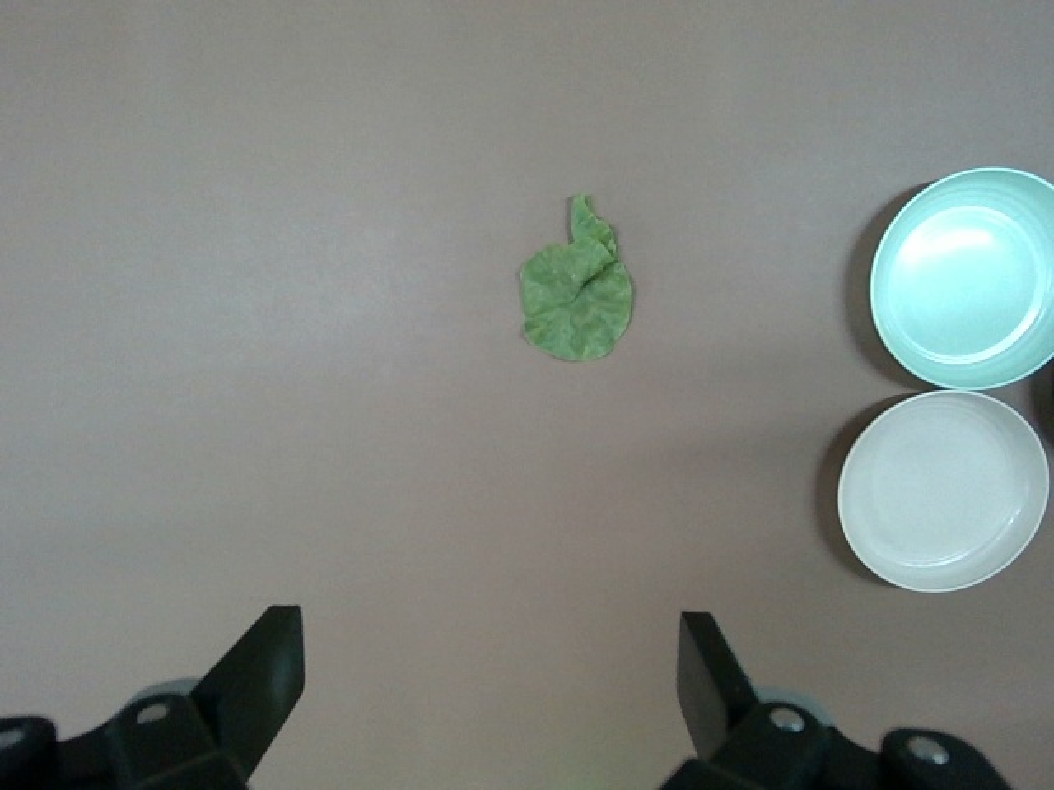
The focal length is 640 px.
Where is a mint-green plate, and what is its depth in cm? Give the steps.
Position in the image: (964, 259)
Edges: (961, 171), (961, 387)
Size in the image = 387 - 171 = 216 px
Actual size ~ 19.3 cm
Distance from the camera = focal length * actual size / size in the image = 640 * 19.3 / 216 = 57.2 cm
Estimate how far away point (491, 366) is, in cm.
61.3
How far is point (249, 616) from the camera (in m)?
0.65
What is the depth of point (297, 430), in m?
0.62
